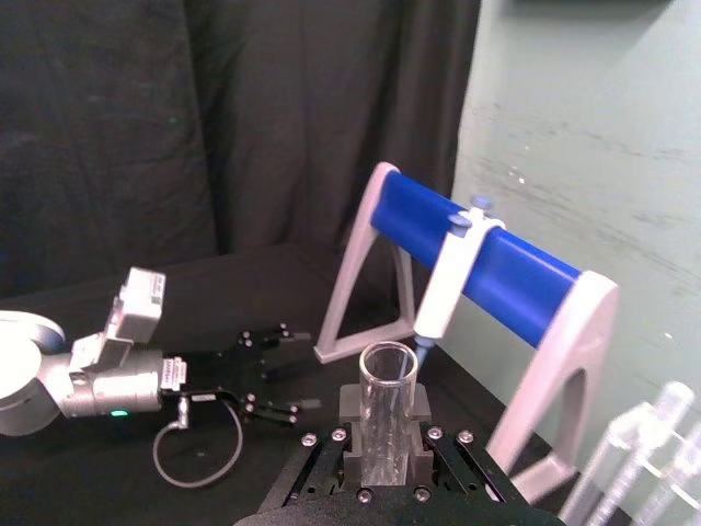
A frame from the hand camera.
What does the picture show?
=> A gripper holds a clear glass tube in front of a blue and white pipette stand, with a robot arm off to the left.
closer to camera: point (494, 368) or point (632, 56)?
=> point (632, 56)
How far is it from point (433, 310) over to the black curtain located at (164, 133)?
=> about 0.53 m
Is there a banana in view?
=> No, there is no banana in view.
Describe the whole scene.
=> A black gripper in the foreground holds an empty-looking clear tube over a dark surface. Behind it is a stand with a blue bar and pale legs holding a pipette, and a silver and white robot arm reaches in from the left. A dark curtain hangs at the back, with a pale wall and a clear rack of tubes on the right.
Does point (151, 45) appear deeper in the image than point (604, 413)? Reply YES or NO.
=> NO
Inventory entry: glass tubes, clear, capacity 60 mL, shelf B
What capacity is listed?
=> The listed capacity is 60 mL.
